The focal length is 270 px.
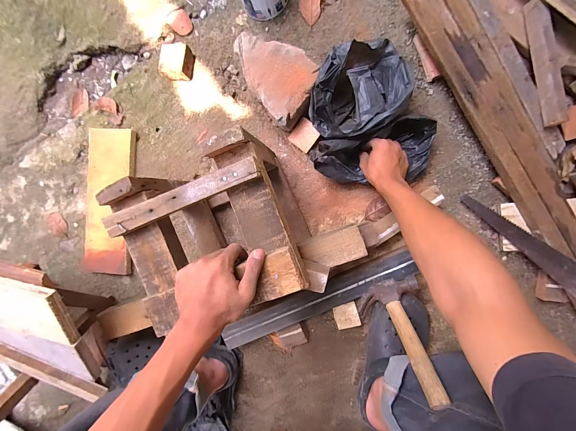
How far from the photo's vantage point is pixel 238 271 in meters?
0.362

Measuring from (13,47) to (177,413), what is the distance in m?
0.999

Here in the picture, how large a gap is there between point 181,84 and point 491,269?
697 mm

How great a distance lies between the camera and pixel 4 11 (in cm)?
71.8

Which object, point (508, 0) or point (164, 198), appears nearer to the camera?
point (164, 198)

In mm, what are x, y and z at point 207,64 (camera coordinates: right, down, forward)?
(-194, -364, 643)

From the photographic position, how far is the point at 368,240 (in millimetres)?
485

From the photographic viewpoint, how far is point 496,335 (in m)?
0.225

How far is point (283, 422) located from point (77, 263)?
652 mm

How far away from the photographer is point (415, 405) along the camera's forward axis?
41.8cm

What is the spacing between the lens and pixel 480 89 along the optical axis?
50.4 centimetres

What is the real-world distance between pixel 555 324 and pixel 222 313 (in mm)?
671

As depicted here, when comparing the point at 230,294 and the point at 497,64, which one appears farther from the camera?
the point at 497,64

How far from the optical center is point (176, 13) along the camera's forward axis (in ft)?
2.157

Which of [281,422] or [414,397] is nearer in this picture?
[414,397]

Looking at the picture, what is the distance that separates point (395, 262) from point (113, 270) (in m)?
0.674

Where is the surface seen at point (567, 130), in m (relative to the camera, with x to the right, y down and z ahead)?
(0.534, -0.163, 0.511)

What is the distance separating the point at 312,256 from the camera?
46.3 cm

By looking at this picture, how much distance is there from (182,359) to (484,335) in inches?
11.63

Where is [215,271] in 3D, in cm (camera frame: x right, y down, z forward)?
(-9.1, 7.1, 33.5)

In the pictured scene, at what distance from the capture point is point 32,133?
2.367 feet

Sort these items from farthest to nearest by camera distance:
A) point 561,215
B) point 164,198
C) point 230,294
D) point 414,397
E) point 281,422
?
point 281,422
point 561,215
point 414,397
point 164,198
point 230,294

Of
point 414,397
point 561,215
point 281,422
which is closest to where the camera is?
point 414,397
